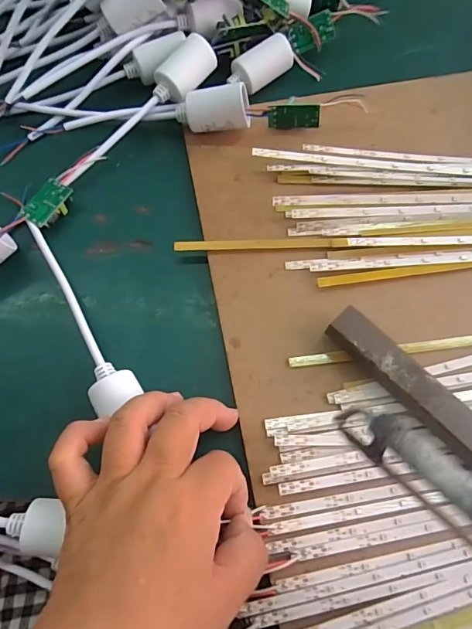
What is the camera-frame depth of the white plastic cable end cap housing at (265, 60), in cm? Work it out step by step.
Edges: (229, 80), (288, 40)
Real span across the line of sight ≈ 5.5 cm
Span in the image = √((288 − 229)² + (80 − 40)²) = 71 px
Focal length ≈ 440 px
Distance = focal length × real span / span in the image = 440 × 5.5 / 71 = 34.1 cm
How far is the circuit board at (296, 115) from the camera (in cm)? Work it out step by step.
Edges: (267, 117), (320, 117)
Real span across the line of sight ≈ 3.9 cm
Span in the image = 320 − 267 = 53 px
Distance = focal length × real span / span in the image = 440 × 3.9 / 53 = 32.4 cm
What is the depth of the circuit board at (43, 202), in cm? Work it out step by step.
Edges: (68, 186), (33, 224)
Real span across the line of sight ≈ 3.6 cm
Span in the image = √((68 − 33)² + (224 − 186)²) = 52 px
Distance = focal length × real span / span in the image = 440 × 3.6 / 52 = 30.5 cm
